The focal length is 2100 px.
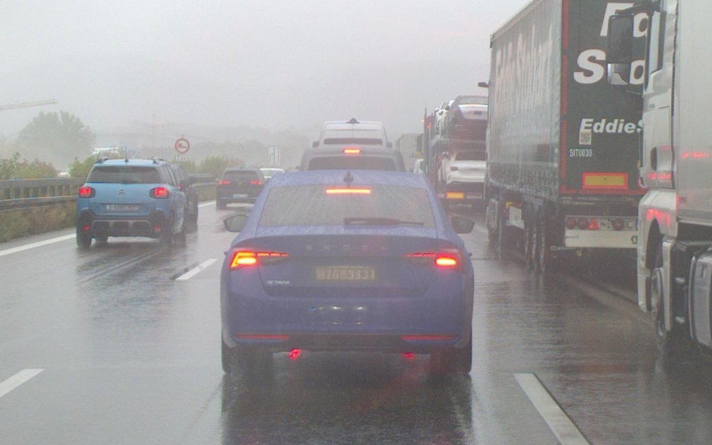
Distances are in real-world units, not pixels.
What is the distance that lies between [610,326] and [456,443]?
13053mm

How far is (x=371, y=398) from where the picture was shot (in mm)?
13760

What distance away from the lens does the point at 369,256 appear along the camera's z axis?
13.8 metres

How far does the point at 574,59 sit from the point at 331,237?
42.8ft

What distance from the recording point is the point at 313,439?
13.8 meters

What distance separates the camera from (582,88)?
26.3 meters

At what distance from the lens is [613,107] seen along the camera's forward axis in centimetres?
2627

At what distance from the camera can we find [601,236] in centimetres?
2649

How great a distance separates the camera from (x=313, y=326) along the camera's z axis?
13755mm

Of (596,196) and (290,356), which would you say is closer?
(290,356)

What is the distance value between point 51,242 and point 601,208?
1528cm

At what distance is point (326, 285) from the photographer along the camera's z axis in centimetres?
1379

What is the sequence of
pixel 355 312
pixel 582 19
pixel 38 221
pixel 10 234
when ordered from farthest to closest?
pixel 38 221, pixel 10 234, pixel 582 19, pixel 355 312

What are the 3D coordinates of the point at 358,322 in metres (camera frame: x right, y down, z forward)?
(0.01, 0.65, 13.75)

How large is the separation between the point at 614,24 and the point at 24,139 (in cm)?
1407

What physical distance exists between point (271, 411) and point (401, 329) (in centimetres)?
99

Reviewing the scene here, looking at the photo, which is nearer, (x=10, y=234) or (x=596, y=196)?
(x=596, y=196)

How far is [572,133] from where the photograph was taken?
26302 millimetres

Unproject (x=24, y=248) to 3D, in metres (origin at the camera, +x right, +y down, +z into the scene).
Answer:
(-5.65, 0.44, 35.94)

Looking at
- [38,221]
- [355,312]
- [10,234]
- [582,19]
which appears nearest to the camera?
[355,312]

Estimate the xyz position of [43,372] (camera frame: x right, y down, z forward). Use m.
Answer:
(-2.22, 1.06, 14.95)

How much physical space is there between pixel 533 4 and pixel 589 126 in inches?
66.2

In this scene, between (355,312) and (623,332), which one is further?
(623,332)
